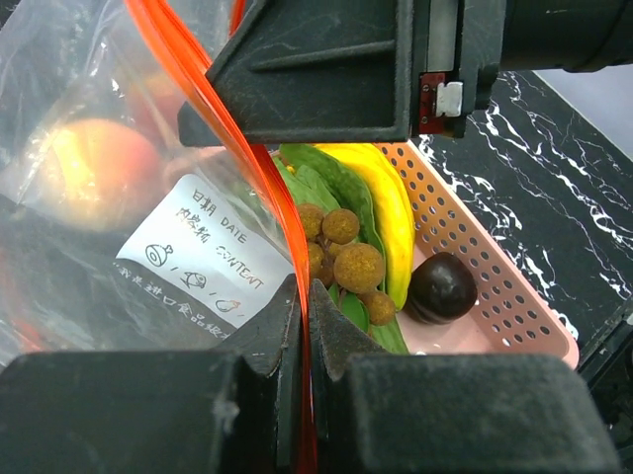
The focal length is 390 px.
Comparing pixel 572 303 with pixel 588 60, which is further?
pixel 572 303

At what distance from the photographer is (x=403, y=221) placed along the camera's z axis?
12.76 inches

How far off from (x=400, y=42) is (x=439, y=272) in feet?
0.844

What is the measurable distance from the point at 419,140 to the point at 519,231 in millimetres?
153

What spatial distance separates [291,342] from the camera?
8.7cm

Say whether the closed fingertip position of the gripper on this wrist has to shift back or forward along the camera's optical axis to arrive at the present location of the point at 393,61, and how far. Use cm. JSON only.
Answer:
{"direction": "back", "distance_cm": 4.4}

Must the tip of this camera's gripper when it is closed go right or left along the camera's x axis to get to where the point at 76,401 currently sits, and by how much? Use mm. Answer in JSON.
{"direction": "left", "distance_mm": 17}

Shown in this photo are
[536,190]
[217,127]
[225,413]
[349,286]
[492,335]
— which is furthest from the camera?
[536,190]

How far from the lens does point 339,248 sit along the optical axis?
0.225 meters

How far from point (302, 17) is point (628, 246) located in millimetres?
508

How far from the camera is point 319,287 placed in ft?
0.428

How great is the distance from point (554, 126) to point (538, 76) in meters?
0.092

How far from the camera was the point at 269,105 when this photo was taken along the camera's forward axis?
4.83 inches

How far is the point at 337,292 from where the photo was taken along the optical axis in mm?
215

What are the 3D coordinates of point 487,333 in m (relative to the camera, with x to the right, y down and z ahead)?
(0.167, 0.088, 0.362)

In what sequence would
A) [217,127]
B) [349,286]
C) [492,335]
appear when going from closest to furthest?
[217,127] → [349,286] → [492,335]

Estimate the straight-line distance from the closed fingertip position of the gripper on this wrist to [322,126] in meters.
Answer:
0.062

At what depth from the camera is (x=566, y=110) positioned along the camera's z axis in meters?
0.528

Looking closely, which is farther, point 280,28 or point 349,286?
point 349,286

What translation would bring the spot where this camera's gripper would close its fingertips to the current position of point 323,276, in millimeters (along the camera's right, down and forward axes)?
(10, 2, 74)

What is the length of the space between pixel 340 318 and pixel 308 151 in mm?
262

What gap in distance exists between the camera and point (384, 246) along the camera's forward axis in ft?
1.065

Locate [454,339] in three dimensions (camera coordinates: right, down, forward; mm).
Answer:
(134, 92, 358)

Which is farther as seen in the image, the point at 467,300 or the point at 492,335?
the point at 492,335

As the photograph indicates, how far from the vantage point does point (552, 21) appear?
111 mm

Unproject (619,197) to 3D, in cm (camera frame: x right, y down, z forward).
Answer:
(38.6, -5.2, 47.6)

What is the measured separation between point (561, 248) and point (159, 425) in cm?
49.7
